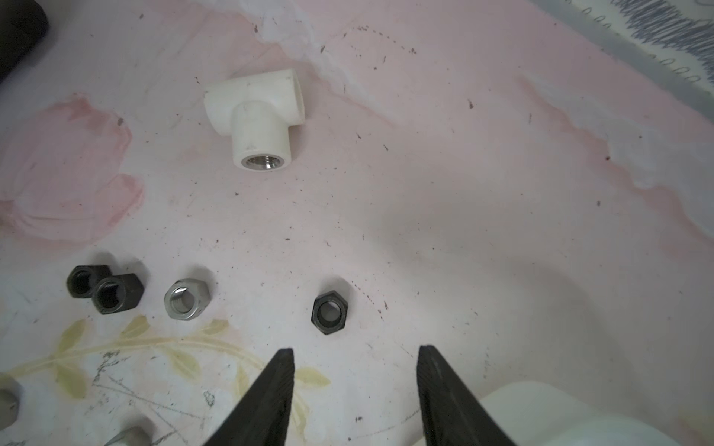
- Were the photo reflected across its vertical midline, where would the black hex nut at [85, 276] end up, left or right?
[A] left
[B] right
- [B] right
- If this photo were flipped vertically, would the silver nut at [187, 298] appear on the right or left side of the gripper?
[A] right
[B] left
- [B] left
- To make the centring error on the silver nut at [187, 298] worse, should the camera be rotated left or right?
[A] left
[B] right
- [B] right
